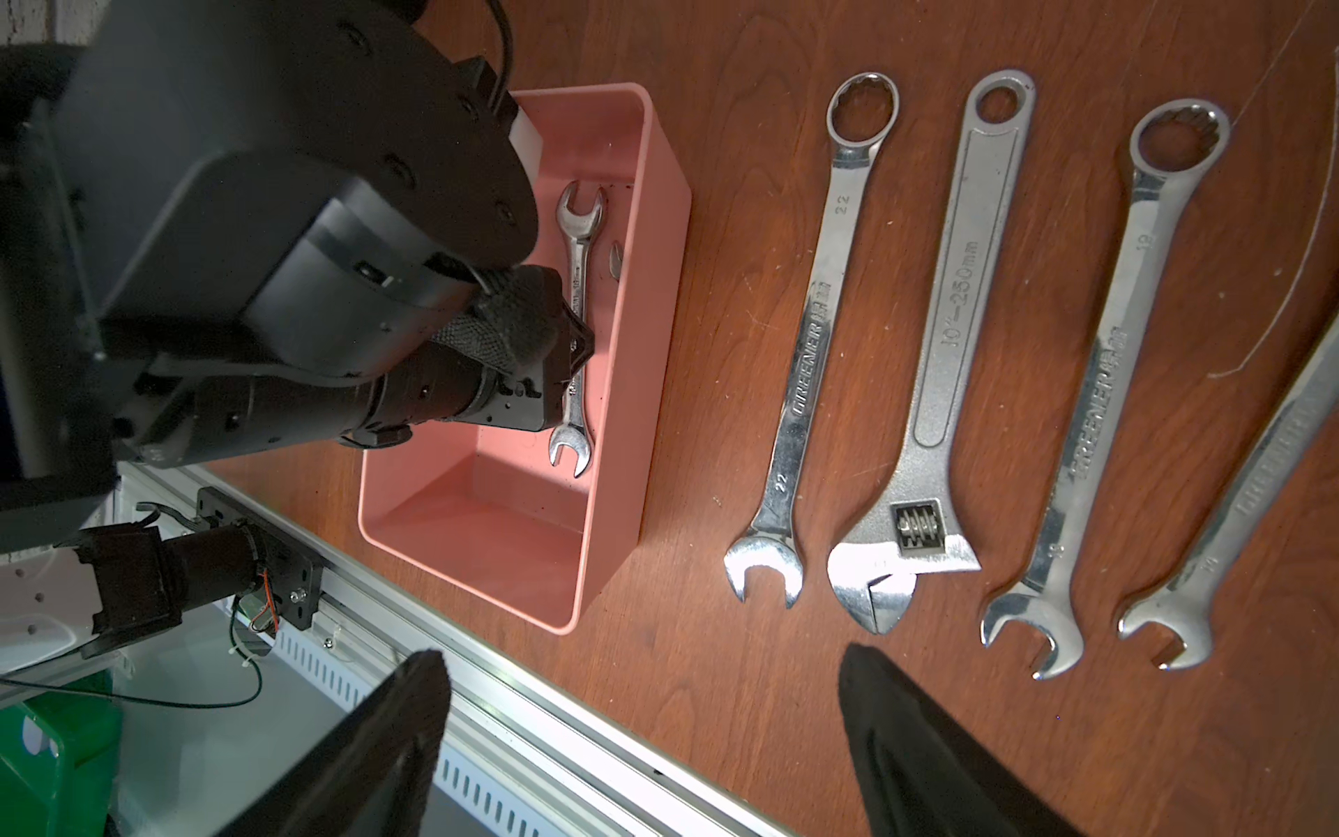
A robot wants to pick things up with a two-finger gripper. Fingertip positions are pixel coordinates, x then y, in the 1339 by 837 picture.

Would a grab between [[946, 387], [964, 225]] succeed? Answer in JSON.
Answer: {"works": false, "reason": "too_narrow"}

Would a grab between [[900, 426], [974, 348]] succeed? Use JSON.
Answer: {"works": false, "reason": "too_narrow"}

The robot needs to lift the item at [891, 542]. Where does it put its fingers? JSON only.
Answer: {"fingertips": [[888, 363], [992, 389]]}

